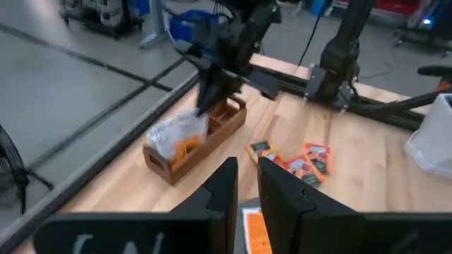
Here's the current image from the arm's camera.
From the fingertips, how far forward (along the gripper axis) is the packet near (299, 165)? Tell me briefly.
Approximately 33.6cm.
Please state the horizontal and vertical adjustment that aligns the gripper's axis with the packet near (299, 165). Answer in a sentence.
It's 14.1cm right and 18.4cm down in the gripper's frame.
